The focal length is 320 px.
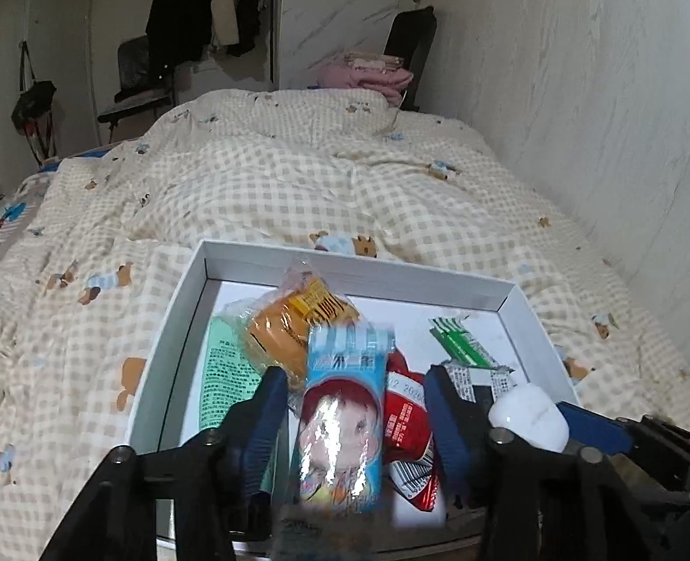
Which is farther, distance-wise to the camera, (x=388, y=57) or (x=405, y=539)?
(x=388, y=57)

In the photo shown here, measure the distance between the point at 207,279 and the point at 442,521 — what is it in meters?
0.23

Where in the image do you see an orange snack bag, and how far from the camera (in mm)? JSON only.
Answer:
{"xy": [295, 322], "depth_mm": 160}

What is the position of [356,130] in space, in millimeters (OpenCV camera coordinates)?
(24, -333, 664)

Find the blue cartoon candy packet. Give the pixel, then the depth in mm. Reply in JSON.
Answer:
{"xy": [342, 422], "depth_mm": 100}

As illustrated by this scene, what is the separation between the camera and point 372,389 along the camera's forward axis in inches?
4.26

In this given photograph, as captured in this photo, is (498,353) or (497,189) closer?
(498,353)

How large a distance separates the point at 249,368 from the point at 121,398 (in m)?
0.08

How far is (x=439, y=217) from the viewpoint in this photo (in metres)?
0.30

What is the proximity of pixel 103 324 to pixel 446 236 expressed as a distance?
32.2 cm

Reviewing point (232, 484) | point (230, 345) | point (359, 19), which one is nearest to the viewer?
point (232, 484)

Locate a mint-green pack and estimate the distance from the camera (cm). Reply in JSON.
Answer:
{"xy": [226, 380], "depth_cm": 16.1}

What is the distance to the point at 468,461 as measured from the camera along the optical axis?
6.6 centimetres

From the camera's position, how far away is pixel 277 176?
0.32 meters

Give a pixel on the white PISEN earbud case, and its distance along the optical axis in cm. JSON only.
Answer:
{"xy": [529, 419], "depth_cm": 13.2}

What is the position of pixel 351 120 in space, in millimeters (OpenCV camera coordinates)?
(15, -416, 771)

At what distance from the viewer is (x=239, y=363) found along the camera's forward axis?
0.17 m

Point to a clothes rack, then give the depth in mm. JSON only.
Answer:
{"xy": [273, 20], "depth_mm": 1499}

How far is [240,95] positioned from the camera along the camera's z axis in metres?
0.80

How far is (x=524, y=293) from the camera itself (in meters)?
0.27

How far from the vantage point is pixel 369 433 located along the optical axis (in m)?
0.10

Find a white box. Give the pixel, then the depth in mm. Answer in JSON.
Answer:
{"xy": [353, 269], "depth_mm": 239}
